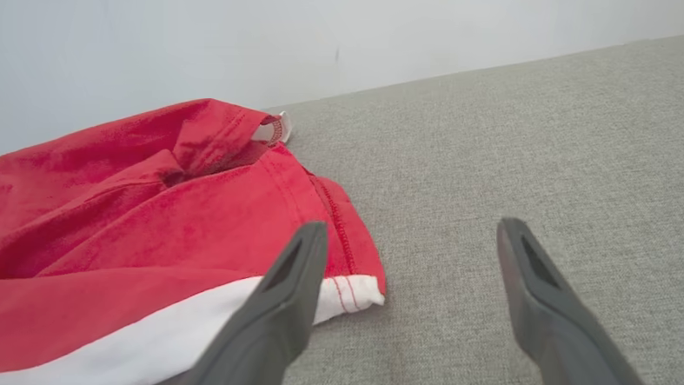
- is the spot at pixel (3,131) closer than 1300mm to the camera
- Yes
- Checking: how far is the garment at (87,259) from my camera right now? I need it in millimetres. Use a full sentence.
- Looking through the camera, the garment at (87,259) is about 250mm away.
- depth from camera for the spot at pixel (17,257)
I need it in millimetres. Use a full sentence.
- Looking through the camera, the spot at pixel (17,257) is about 259mm away.
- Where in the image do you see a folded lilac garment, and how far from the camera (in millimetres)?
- I can't see the folded lilac garment here.
